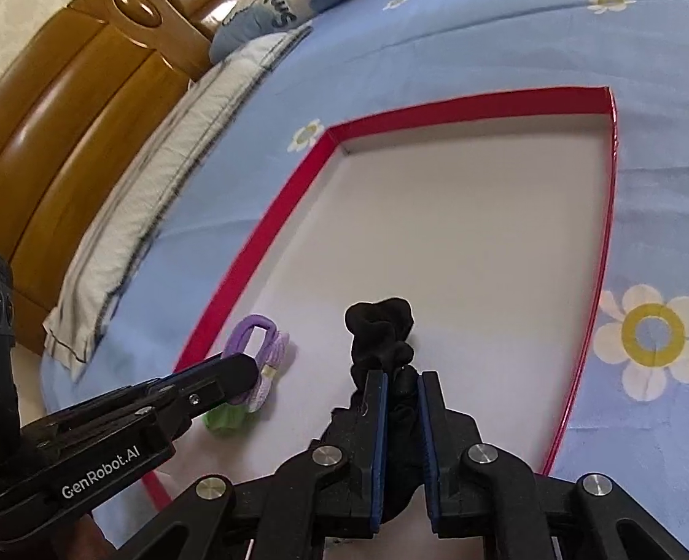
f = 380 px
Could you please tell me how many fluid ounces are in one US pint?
16 US fluid ounces
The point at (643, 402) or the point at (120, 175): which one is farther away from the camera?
the point at (120, 175)
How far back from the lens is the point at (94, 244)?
approx. 51.0 centimetres
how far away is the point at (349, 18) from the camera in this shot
approx. 54.4 centimetres
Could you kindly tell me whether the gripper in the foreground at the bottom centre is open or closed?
It is mostly closed, pinching the black fabric item.
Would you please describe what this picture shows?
A black gripper holds a bunched black fabric item over a shallow white box with a red rim on a blue floral bedspread, while another gripper arm reaches in from the left near some colourful bands.
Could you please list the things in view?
Grippers, shallow box, hair ties, black fabric item, bed, pillow
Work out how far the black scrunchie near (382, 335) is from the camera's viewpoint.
approx. 14.1 centimetres
